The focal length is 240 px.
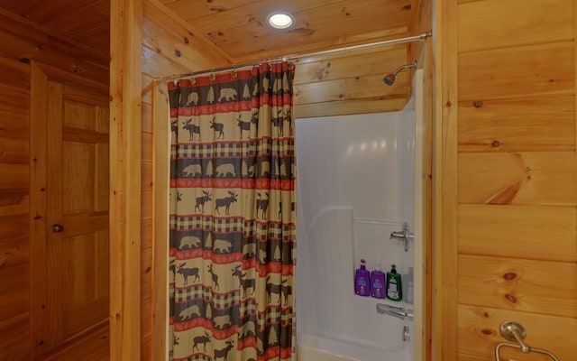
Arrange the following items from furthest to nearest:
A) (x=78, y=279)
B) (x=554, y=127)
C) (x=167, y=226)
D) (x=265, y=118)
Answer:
(x=78, y=279) > (x=167, y=226) > (x=265, y=118) > (x=554, y=127)

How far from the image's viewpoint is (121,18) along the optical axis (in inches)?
44.4

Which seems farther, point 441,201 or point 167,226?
point 167,226

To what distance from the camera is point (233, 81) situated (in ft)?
3.92

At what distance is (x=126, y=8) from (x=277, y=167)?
40.0 inches

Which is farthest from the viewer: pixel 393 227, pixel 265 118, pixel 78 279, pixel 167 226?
pixel 78 279

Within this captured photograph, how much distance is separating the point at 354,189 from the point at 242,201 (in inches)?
35.0

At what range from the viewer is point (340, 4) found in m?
1.28

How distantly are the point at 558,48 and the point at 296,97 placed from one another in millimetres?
1359

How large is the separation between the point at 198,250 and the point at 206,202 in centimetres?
25

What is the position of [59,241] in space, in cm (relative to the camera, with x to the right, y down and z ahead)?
(-181, 48, 192)

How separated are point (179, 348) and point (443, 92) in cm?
161

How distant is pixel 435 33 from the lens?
826 mm

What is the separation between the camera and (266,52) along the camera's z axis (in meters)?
1.79

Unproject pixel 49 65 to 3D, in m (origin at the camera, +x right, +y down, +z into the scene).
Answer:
(-1.79, -0.86, 1.82)

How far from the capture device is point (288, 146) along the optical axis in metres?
1.10

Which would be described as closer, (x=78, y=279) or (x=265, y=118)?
(x=265, y=118)

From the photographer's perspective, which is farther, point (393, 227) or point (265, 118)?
point (393, 227)

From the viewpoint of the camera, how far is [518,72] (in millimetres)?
752

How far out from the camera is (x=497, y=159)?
30.1 inches

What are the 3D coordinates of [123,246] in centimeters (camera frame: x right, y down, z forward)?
(-77, 31, 113)

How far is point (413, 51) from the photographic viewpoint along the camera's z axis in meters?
1.40

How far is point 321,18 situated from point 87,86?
205 centimetres
